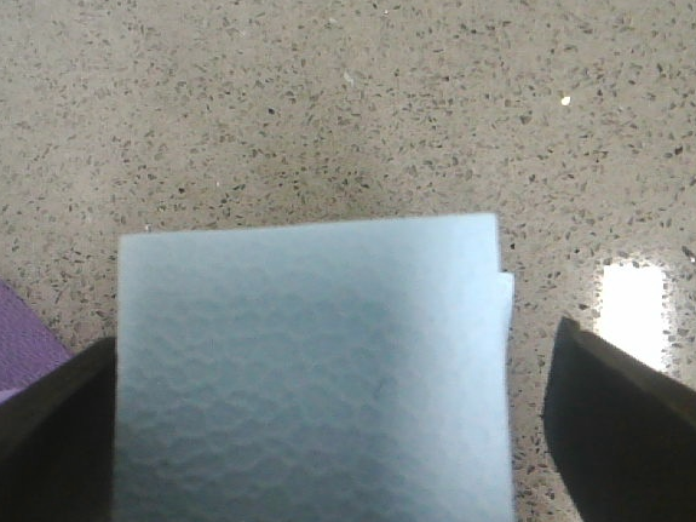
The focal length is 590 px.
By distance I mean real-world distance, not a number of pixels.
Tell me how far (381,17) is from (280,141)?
0.199ft

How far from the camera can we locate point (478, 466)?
3.19 inches

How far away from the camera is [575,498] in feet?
0.33

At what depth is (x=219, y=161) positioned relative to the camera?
227mm

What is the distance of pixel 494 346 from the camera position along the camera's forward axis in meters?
0.08

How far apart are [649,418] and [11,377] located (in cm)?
18.1

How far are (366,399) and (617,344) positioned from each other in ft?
0.46

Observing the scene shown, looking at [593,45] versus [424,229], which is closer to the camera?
[424,229]

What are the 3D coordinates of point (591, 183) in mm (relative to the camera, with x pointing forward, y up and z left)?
(203, 26, -83)

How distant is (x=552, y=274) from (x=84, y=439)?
15.9cm

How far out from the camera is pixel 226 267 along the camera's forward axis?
89 millimetres

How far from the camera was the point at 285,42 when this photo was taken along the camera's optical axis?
0.23 m

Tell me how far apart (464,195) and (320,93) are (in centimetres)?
6.7

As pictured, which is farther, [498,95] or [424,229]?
[498,95]

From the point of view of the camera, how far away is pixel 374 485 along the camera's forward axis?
0.271 ft

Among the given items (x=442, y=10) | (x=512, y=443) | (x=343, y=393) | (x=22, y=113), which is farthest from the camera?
(x=22, y=113)

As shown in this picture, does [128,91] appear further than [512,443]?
Yes

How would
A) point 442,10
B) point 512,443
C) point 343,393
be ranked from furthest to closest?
point 442,10
point 512,443
point 343,393

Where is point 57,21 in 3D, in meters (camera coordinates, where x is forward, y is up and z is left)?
(0.247, 0.101, 0.122)

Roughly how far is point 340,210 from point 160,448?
139mm

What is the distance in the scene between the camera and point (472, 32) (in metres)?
0.22

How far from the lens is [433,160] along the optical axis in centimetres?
21.3

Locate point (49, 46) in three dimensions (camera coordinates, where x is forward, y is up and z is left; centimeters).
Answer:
(24.6, 9.0, 12.5)
